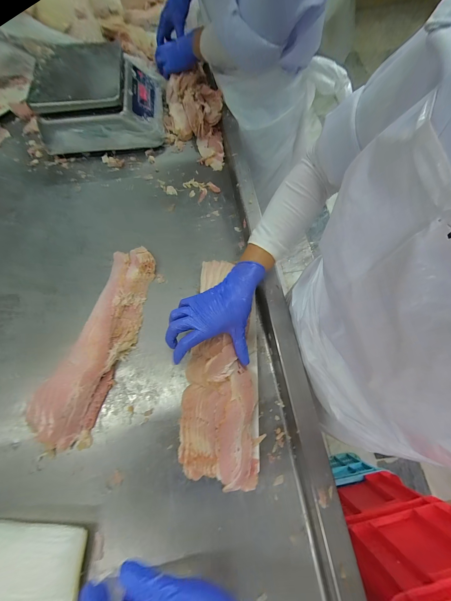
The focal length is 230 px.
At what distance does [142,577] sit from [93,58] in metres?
0.859

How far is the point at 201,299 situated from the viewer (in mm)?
362

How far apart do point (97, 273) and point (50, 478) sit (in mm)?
334

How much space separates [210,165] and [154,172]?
0.429ft

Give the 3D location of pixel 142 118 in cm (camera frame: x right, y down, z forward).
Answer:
(-18.6, -40.7, 51.6)

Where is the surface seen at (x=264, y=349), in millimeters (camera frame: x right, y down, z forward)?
(68, 85, 403)

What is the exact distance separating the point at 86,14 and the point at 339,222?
996mm

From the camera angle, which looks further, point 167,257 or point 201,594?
point 167,257

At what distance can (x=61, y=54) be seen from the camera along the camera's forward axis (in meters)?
0.514

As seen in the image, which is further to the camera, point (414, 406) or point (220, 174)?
point (220, 174)

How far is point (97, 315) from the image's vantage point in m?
0.398

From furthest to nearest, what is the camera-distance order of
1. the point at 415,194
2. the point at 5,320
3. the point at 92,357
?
the point at 5,320, the point at 92,357, the point at 415,194

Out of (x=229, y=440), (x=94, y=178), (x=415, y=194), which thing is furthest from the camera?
(x=94, y=178)

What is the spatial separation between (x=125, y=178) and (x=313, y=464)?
65.4cm

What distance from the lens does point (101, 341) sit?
38.0cm

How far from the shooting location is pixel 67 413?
0.340 m

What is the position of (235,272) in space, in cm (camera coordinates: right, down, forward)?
(1.6, -4.3, 35.2)

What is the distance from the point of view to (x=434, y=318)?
13.5 centimetres

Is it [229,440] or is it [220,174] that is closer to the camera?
[229,440]

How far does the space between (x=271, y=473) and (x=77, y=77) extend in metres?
0.855

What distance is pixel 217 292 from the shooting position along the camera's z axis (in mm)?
350

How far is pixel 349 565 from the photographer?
0.278 meters

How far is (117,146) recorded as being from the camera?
547 millimetres
